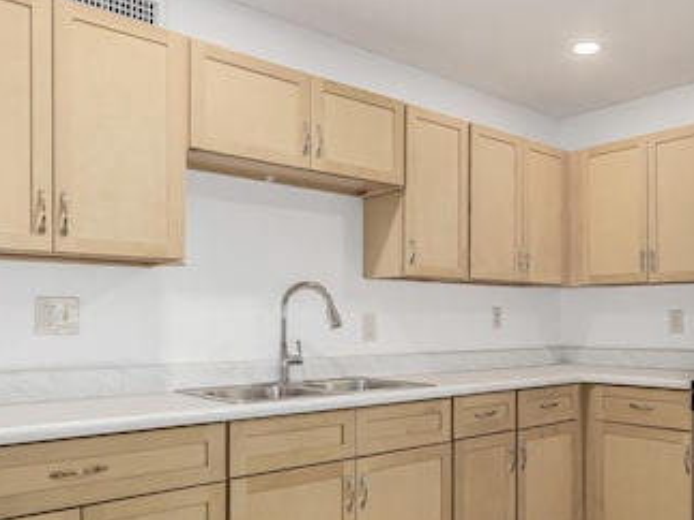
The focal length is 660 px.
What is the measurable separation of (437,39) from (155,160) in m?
1.42

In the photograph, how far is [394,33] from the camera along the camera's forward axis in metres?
3.06

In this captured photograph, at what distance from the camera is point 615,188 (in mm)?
3375

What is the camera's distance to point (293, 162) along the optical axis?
8.72 ft

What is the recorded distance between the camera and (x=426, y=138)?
3.07 m

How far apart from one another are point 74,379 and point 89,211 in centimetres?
59

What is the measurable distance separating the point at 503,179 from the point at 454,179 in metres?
0.35

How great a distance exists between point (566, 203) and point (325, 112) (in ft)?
5.27

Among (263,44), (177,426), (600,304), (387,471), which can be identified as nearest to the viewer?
(177,426)

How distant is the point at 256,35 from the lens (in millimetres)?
2938

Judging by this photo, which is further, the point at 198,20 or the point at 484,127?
the point at 484,127

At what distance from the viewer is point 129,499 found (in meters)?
1.94

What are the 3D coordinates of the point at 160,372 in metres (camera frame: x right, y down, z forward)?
(-0.67, 0.43, 2.61)

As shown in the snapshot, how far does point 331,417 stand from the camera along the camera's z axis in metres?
2.34

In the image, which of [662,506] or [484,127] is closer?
[662,506]

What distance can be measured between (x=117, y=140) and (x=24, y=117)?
25cm

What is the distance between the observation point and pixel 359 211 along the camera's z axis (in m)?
3.21

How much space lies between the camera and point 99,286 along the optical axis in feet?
8.30

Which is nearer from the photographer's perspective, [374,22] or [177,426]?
[177,426]

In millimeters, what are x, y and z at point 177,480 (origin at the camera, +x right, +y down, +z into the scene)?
(-481, 650, 2021)

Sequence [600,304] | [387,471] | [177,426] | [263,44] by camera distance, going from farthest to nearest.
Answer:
[600,304]
[263,44]
[387,471]
[177,426]

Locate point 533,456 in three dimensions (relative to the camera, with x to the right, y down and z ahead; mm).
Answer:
(869, 916, 2921)

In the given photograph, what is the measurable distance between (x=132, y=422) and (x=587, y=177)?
2.65 meters
